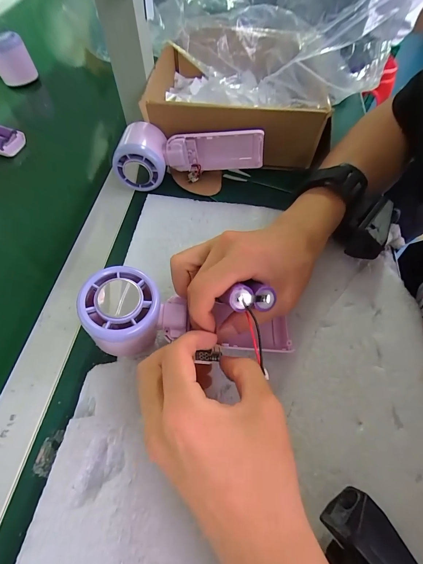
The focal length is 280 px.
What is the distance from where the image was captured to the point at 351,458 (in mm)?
198

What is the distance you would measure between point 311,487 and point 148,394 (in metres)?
0.130

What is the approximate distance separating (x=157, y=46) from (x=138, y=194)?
21.9cm

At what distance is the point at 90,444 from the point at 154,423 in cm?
8.0

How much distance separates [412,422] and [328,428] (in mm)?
64

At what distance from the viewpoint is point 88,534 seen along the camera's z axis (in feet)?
0.571

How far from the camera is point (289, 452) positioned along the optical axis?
0.470 feet

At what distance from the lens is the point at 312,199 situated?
0.850 feet

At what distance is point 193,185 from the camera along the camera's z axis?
333 millimetres

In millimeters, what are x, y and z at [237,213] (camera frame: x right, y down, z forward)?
(28, -75, 302)

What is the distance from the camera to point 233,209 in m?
0.306

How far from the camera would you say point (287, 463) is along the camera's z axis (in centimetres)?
14.1

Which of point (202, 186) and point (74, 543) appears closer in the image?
point (74, 543)

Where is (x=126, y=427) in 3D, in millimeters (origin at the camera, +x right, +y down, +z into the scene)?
(-63, 108, 204)

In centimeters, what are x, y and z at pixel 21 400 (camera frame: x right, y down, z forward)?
(-15.2, 9.4, 22.1)

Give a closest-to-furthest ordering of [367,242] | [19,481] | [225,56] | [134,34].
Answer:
[19,481] → [367,242] → [134,34] → [225,56]

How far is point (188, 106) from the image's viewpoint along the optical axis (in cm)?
29.2

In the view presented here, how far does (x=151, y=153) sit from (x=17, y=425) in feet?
0.904

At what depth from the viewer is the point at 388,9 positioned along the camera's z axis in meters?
0.272

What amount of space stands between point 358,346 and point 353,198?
137 millimetres

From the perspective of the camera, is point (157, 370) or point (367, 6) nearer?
point (157, 370)

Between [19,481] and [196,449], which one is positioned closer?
[196,449]

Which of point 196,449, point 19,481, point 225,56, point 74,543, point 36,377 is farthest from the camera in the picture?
point 225,56
